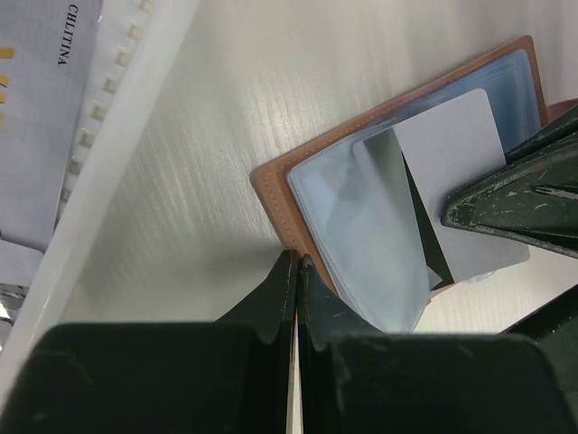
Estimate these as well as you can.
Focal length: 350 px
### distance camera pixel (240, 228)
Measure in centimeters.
13.9 centimeters

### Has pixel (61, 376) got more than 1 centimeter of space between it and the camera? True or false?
true

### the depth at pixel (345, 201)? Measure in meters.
0.147 meters

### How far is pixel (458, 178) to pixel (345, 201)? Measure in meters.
0.048 meters

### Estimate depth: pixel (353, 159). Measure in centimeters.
14.5 centimeters

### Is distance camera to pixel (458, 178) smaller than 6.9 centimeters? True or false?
false

